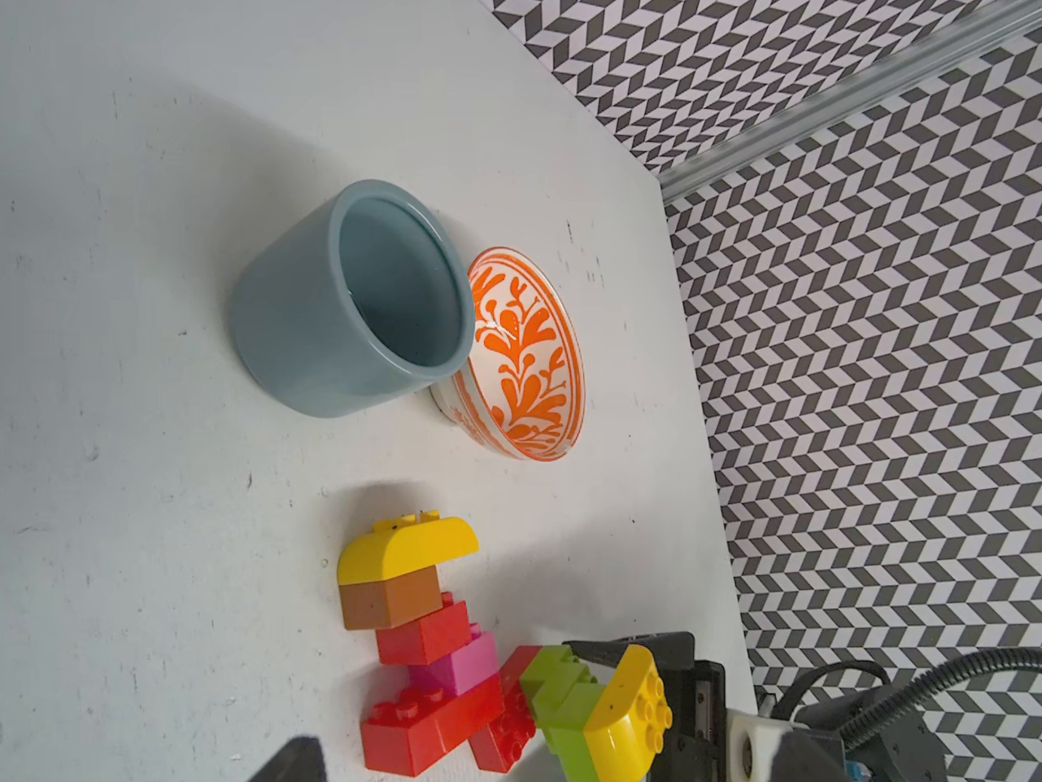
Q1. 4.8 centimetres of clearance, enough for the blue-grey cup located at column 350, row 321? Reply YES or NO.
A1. NO.

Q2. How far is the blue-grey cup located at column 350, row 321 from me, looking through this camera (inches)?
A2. Depth: 7.7 inches.

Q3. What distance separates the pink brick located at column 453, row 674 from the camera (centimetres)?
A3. I'd estimate 26.1 centimetres.

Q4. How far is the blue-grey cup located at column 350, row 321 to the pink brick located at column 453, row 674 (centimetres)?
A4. Straight line: 16.1 centimetres.

